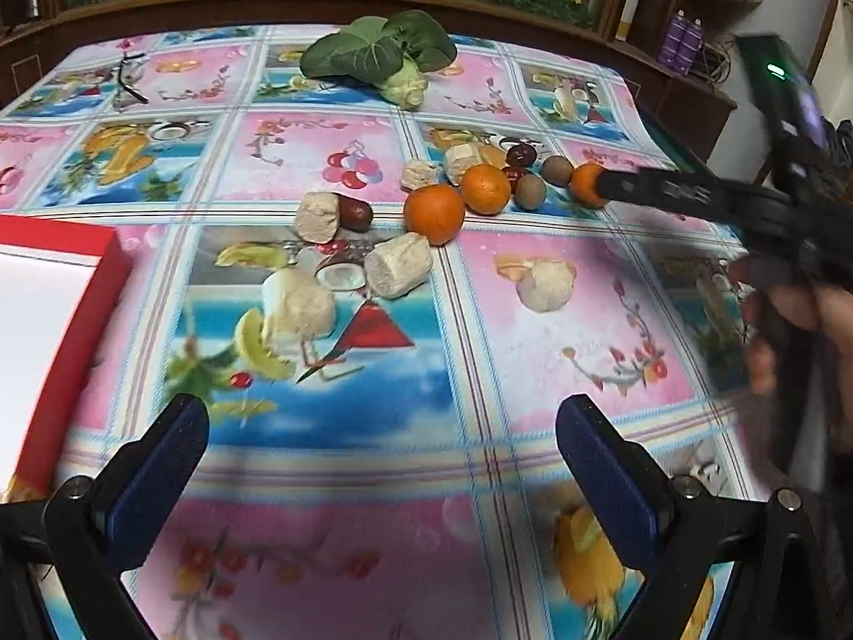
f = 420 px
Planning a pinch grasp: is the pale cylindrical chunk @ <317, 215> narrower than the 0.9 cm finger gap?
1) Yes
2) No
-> 2) No
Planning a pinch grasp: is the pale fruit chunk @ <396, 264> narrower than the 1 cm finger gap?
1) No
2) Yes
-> 1) No
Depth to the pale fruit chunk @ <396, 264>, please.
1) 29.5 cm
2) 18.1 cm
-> 2) 18.1 cm
